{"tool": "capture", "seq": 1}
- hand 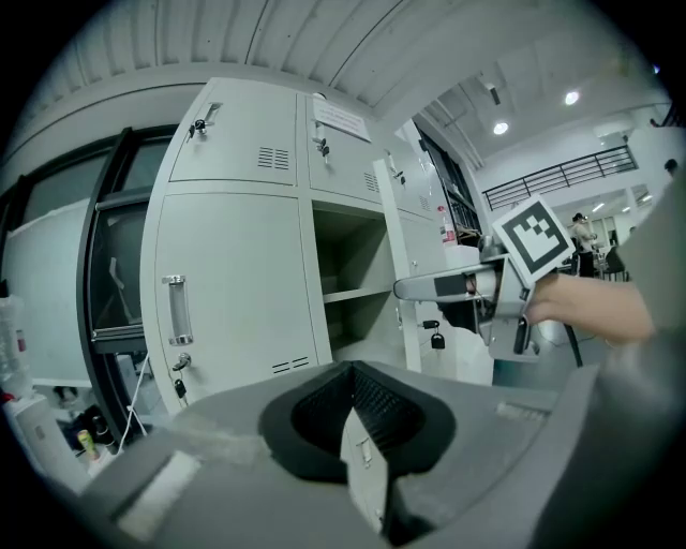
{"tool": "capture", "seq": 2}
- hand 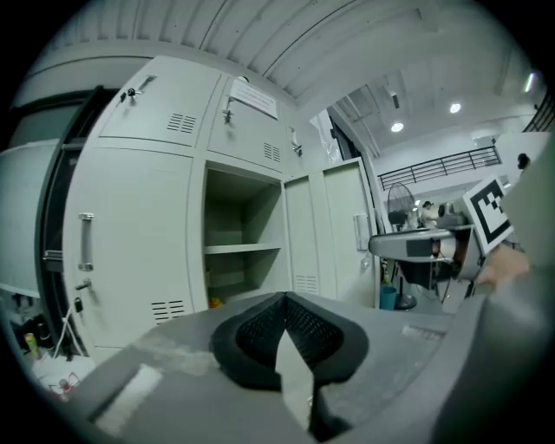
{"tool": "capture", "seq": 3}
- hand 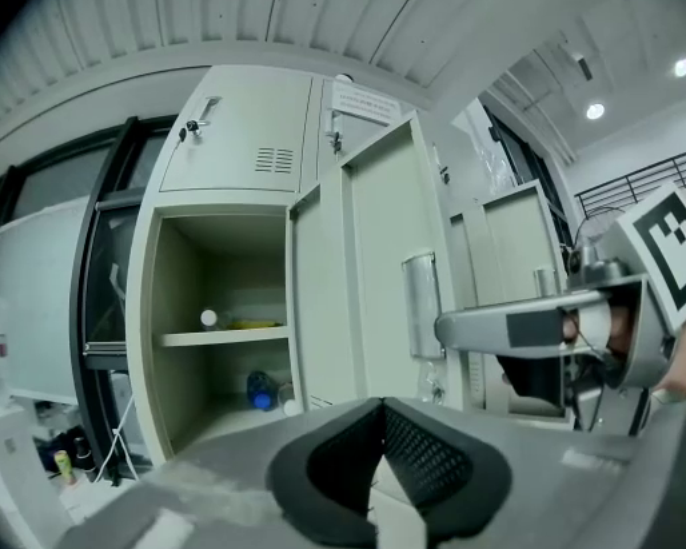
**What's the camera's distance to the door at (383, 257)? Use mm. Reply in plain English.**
The door at (383, 257) lies at roughly 200 mm from the camera.

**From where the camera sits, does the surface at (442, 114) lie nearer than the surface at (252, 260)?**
No

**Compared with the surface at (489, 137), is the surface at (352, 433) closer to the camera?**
Yes

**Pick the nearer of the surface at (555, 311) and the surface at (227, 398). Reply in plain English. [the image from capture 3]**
Out of the surface at (555, 311) and the surface at (227, 398), closest to the camera is the surface at (555, 311).

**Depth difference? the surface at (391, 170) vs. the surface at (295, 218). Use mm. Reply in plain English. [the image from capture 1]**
The distance from the camera to the surface at (391, 170) exceeds that to the surface at (295, 218) by 208 mm.

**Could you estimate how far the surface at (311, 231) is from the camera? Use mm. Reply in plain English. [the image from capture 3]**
The distance between the lens and the surface at (311, 231) is 308 mm.

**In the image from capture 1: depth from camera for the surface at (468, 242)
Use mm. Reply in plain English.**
The surface at (468, 242) has a depth from the camera of 1768 mm.

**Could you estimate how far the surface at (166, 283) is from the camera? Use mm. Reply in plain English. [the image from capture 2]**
From the lens, the surface at (166, 283) is about 193 mm away.

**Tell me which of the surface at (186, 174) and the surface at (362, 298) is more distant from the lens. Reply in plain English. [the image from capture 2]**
For the surface at (186, 174) versus the surface at (362, 298), the deeper object is the surface at (362, 298).

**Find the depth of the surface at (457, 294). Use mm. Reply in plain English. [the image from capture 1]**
Looking through the camera, the surface at (457, 294) is about 142 mm away.

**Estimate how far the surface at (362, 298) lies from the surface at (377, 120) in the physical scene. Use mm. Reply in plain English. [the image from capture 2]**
The real-world distance between the surface at (377, 120) and the surface at (362, 298) is approximately 5636 mm.

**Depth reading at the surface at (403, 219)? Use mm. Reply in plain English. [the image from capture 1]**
The depth at the surface at (403, 219) is 493 mm.

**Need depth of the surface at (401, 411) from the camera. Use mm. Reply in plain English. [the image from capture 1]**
Relative to the camera, the surface at (401, 411) sits at a depth of 61 mm.

